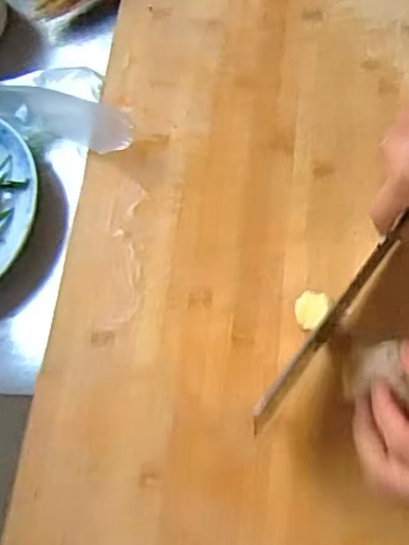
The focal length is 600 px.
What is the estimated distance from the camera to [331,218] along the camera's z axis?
49.1 cm

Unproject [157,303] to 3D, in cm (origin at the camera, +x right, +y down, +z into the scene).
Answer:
(-3.5, 2.2, 50.9)

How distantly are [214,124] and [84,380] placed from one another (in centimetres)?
23.4

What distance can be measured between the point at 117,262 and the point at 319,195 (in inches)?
6.99

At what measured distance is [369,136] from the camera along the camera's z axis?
496 mm

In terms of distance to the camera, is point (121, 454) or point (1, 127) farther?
point (1, 127)

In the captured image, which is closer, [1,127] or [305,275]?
[305,275]

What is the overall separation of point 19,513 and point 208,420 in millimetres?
145

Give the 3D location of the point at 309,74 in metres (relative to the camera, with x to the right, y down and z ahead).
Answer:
(0.095, -0.182, 0.524)

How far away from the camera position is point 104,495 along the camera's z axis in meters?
0.483

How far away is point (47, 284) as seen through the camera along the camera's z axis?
1.822ft

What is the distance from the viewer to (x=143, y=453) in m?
0.486

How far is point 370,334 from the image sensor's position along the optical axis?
0.482 meters

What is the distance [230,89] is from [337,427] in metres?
0.296

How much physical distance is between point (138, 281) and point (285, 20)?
0.906 ft

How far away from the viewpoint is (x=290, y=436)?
46.6cm

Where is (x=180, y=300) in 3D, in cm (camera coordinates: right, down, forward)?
(-1.7, 1.9, 50.5)

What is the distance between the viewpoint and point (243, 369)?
0.483 m

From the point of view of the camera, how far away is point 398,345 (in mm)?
408

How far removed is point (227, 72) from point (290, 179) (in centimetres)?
12.2
